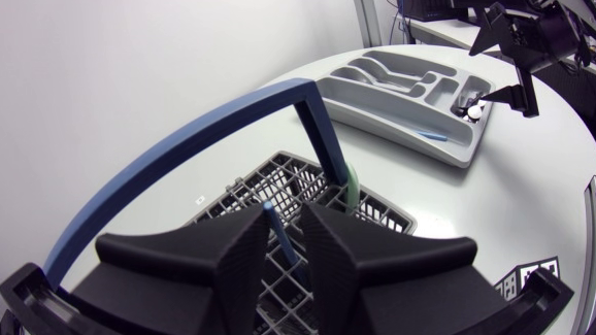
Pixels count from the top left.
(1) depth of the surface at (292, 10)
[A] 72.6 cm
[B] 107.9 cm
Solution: A
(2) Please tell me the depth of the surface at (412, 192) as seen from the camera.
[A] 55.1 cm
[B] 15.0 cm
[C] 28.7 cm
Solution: C
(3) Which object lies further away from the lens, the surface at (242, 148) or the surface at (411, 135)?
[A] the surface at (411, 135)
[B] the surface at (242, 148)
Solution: B
